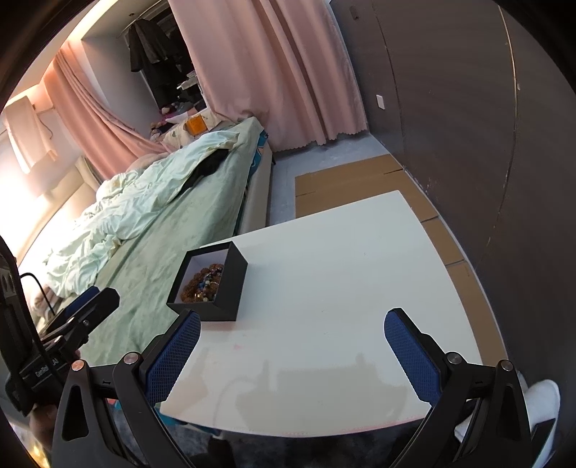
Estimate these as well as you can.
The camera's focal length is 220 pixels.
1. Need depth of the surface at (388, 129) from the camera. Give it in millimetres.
1121 millimetres
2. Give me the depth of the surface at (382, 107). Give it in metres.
1.044 metres
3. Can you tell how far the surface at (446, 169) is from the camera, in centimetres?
64.4 centimetres
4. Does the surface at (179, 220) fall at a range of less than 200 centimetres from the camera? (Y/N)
Y
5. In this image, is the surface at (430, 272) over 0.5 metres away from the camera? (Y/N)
N
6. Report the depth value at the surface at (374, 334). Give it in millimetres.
230 millimetres
